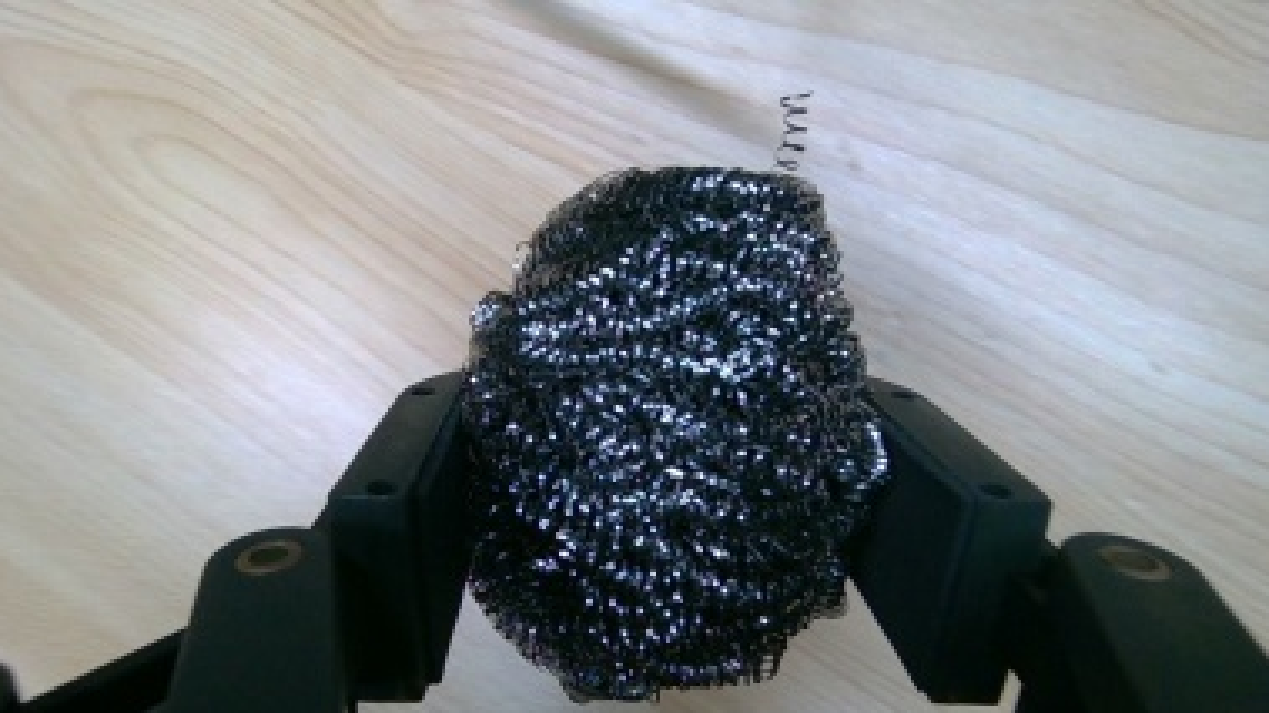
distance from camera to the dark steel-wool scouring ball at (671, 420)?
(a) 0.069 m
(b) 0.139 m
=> (a) 0.069 m
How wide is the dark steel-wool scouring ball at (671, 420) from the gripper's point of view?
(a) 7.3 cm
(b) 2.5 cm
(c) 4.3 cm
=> (c) 4.3 cm
